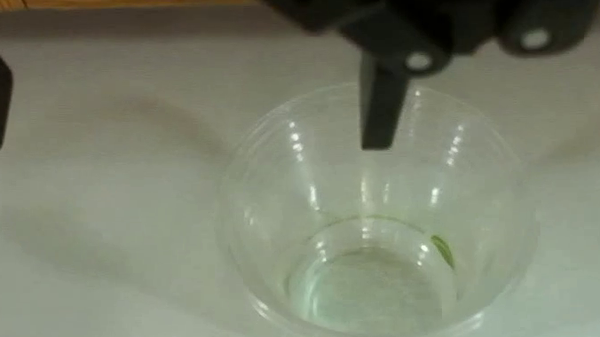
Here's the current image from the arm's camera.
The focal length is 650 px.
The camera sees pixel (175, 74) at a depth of 13.7 in.
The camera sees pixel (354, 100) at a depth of 11.4 in.
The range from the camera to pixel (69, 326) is 10.2 in.
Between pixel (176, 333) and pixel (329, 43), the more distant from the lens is pixel (329, 43).
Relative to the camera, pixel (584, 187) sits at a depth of 11.1 in.
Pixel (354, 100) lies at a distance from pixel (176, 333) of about 4.9 in.
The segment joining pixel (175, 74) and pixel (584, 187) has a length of 8.2 in.
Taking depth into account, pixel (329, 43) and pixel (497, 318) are 6.9 in apart.
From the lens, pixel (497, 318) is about 9.7 in away.
